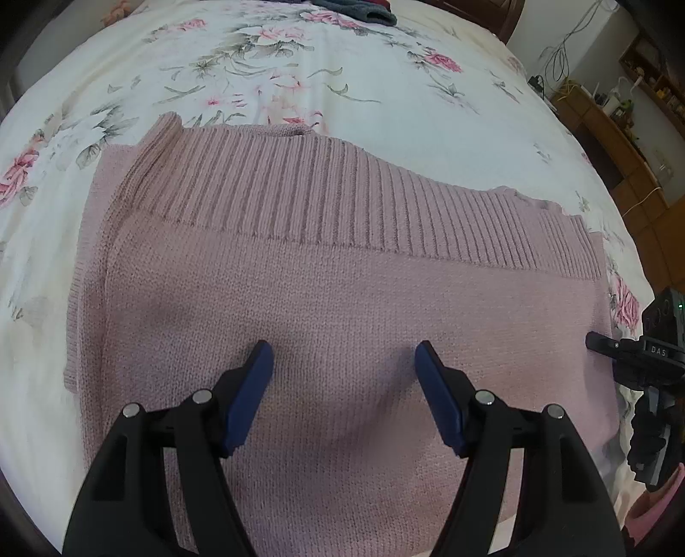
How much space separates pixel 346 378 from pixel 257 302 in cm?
5.5

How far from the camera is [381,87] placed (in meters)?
0.257

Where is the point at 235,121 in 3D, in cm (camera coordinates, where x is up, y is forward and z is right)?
(12.9, 17.1, -8.8)

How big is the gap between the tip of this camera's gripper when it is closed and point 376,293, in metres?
0.034

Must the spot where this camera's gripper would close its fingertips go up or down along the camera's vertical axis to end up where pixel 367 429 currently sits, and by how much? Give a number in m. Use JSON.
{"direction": "down", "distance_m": 0.036}

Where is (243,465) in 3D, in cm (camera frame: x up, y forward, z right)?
(-8.0, 8.9, -4.4)

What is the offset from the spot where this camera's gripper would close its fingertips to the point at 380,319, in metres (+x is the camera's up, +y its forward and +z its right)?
(0.016, 0.002, 0.019)

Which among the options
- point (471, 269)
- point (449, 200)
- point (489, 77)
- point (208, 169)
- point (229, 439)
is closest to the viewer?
point (229, 439)

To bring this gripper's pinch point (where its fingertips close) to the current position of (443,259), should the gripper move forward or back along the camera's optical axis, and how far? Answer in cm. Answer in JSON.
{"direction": "forward", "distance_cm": 2.7}

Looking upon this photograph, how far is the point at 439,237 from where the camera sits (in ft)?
0.544

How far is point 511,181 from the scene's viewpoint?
9.28 inches

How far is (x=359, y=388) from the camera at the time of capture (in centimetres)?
11.7

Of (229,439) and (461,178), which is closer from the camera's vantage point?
(229,439)

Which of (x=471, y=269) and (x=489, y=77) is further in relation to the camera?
(x=489, y=77)

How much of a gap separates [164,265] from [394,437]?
0.143 m

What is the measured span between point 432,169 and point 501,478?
0.737 feet

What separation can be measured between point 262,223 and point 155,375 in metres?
0.094

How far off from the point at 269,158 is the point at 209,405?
14.2 cm

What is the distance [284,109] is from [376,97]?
118 mm

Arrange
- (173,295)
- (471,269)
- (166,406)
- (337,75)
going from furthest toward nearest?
(337,75) → (471,269) → (173,295) → (166,406)

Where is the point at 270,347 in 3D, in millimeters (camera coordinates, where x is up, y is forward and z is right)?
(-28, 109, -32)

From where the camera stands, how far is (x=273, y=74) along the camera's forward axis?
213 millimetres

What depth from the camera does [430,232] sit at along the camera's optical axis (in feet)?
0.542

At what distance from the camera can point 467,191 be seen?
0.649 ft

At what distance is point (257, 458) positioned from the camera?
92 mm

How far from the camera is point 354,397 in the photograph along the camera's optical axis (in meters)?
0.115

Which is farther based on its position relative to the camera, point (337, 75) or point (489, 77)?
point (489, 77)
